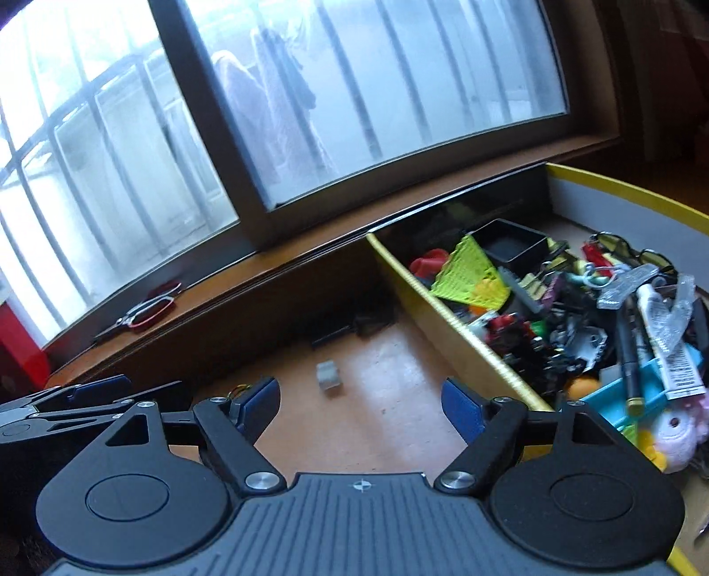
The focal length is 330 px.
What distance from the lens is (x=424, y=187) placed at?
1.574 ft

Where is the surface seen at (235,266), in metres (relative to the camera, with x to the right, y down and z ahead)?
(-0.192, -0.061, 0.476)

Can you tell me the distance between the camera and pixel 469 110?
504 millimetres

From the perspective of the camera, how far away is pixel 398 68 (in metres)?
0.447

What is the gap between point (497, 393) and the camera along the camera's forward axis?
0.650ft

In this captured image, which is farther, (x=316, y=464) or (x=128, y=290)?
(x=128, y=290)

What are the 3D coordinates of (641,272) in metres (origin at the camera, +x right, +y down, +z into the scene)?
(0.272, -0.033, 0.235)

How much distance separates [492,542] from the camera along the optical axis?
0.037 m

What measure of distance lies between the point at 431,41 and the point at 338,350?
0.535 meters

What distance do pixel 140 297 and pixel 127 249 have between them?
0.135 meters

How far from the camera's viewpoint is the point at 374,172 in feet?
1.583

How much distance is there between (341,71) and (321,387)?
18.46 inches

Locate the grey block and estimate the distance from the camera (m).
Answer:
(329, 375), 0.339 m

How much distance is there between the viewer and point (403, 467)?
249 mm

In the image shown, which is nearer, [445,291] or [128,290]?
[445,291]

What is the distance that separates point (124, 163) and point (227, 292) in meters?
0.382

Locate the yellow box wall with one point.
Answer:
[442,319]

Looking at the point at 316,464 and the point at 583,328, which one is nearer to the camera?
the point at 583,328

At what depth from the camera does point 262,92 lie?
0.412 meters
